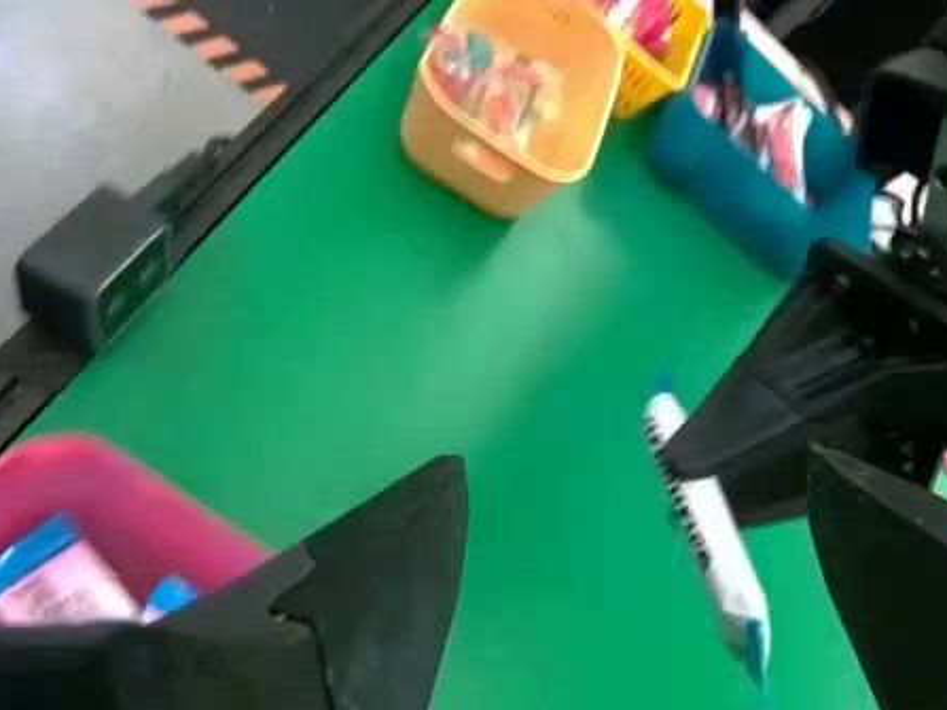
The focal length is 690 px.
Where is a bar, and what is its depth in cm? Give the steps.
Pixel: (708, 539)
Edges: (691, 550), (739, 530)
Size in pixels = sqrt((739 - 691)^2 + (550 - 530)^2) = 52 px
True size ≈ 1.3 cm
Depth = focal length * true size / size in pixels = 690 * 1.3 / 52 = 17.2 cm
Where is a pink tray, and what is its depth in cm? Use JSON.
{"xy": [130, 497], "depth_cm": 21.6}
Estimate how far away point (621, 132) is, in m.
0.513
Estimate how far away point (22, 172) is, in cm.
103.3
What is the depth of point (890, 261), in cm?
18.5
